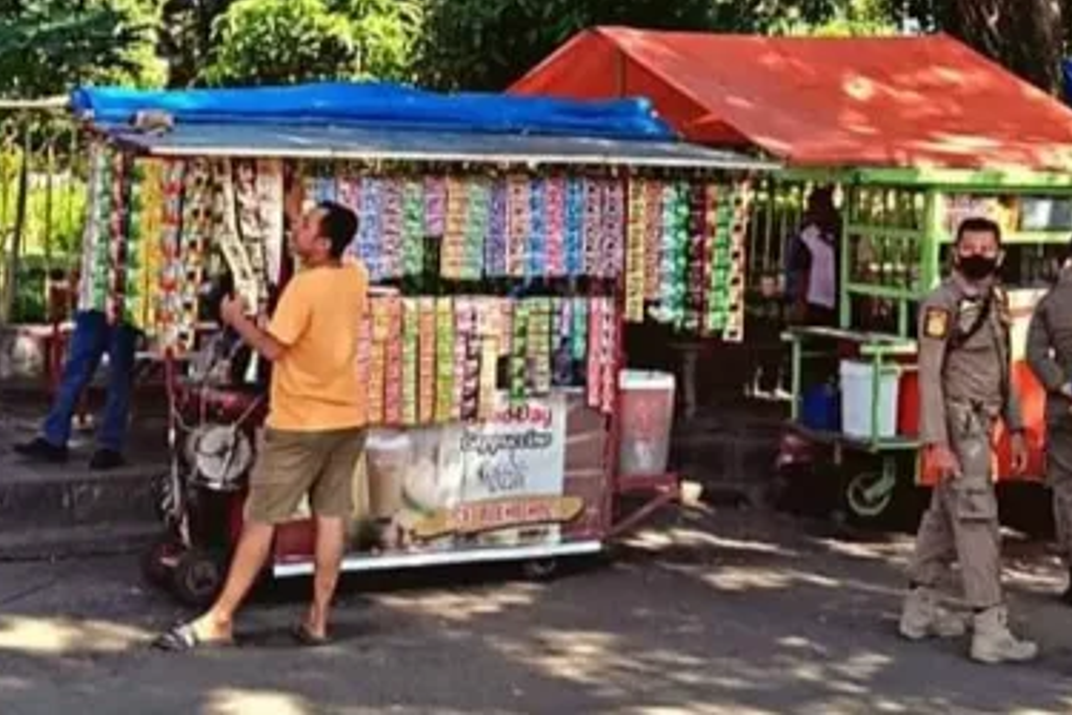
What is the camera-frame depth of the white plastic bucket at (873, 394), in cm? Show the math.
Opposite edges: (869, 361), (869, 438)
Actual size parallel to the image plane ≈ 35.7 cm
Size in pixels = 438 - 361 = 77 px
Focal length ≈ 1780 px
Depth = focal length · actual size / size in pixels = 1780 · 35.7 / 77 = 825.3 cm
